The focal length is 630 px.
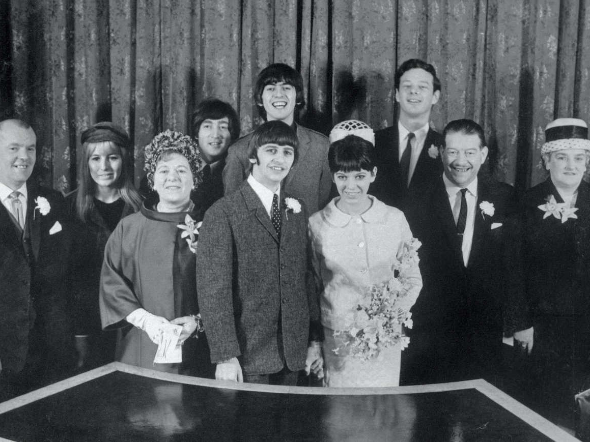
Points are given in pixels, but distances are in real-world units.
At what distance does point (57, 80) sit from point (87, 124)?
0.25m

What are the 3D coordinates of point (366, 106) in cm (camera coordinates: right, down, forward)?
(34, -55, 303)

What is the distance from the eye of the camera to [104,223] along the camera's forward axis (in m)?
2.99

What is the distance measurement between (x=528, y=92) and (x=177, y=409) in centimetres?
219

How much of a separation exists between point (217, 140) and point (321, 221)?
0.67 m

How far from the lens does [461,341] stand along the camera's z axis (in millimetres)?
2978

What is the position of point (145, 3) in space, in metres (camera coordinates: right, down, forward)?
(-0.72, -1.05, 3.04)

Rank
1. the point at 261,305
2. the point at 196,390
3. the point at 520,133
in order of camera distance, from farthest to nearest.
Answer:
the point at 520,133 → the point at 261,305 → the point at 196,390

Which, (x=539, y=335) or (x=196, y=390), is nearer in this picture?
(x=196, y=390)

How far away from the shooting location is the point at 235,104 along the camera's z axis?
120 inches

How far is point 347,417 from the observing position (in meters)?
1.78

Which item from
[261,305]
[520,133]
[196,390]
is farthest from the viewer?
[520,133]

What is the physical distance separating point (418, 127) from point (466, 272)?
72 cm

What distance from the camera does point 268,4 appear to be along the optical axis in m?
3.01

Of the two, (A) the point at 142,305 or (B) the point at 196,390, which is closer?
(B) the point at 196,390

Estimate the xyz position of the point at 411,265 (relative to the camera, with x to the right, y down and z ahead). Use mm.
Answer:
(522, 198, 2823)

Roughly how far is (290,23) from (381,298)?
4.51 feet

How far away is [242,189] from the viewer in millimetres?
2573

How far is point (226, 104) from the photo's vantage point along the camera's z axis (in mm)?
3016

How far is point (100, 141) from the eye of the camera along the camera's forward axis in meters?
3.03

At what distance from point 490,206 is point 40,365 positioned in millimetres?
2265

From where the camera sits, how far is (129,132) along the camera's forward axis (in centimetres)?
309
